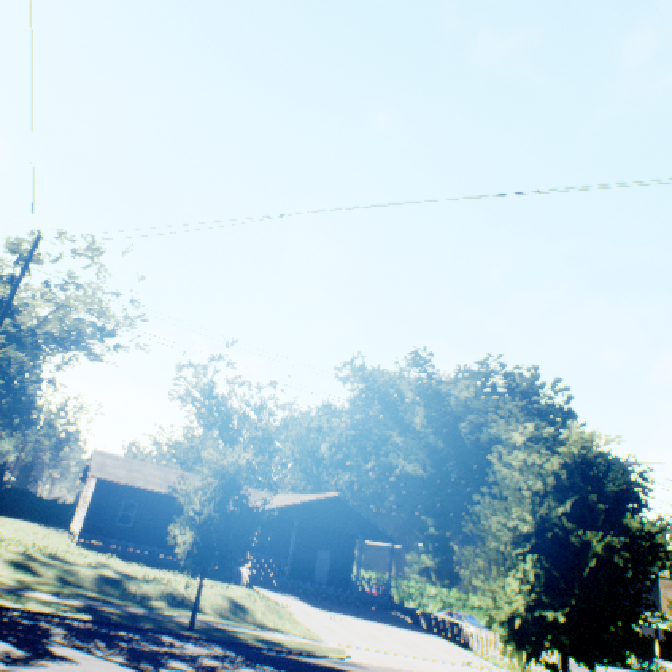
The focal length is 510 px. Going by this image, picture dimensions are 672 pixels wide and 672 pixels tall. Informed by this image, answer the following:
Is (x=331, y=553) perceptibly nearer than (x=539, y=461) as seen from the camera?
No

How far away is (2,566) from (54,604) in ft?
19.6

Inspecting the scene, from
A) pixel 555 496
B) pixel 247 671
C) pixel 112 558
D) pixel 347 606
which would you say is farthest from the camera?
pixel 347 606

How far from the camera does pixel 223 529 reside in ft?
57.4

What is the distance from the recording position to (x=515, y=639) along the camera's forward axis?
1107 centimetres

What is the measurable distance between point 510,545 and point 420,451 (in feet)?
230

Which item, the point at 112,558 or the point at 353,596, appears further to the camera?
the point at 353,596

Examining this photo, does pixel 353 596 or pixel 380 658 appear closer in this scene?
pixel 380 658

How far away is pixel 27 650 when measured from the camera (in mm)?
10697

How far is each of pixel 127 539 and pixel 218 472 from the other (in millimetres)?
19008

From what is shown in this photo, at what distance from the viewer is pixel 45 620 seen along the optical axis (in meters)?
13.8

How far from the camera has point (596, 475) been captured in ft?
40.7

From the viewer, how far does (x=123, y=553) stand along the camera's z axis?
35.3 meters

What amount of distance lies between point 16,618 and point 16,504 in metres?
41.8

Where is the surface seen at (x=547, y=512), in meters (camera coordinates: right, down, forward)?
(4.26, 3.68, 11.34)

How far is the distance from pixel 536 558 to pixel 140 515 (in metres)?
29.3

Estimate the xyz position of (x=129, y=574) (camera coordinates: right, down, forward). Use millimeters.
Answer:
(-10038, 11534, 23610)

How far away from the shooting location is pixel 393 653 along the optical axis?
23.3 metres

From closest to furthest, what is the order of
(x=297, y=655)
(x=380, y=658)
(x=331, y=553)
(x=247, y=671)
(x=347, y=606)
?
(x=247, y=671), (x=297, y=655), (x=380, y=658), (x=347, y=606), (x=331, y=553)

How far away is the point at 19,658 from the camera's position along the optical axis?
10038mm

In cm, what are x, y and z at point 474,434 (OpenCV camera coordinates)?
(1882, 1409, 7560)

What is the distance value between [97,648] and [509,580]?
391 inches

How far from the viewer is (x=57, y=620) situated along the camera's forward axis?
14.2 meters
